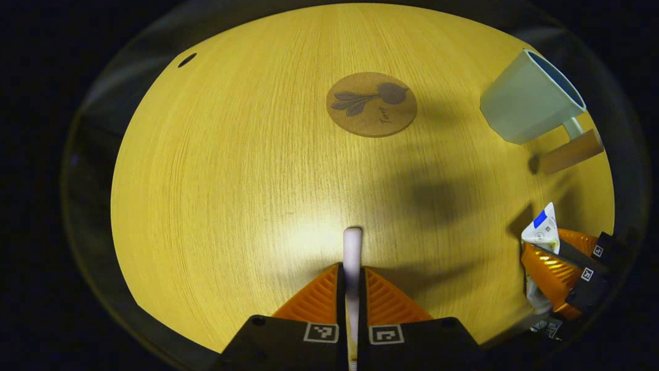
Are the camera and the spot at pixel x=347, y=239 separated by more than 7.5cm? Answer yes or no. Yes.
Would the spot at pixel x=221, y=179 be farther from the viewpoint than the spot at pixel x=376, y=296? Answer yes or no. Yes.
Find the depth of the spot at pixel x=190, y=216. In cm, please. About 16.2cm from the camera.
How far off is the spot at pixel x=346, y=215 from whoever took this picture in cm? That's 14.2cm.
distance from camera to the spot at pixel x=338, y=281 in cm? Maybe 11.6cm.
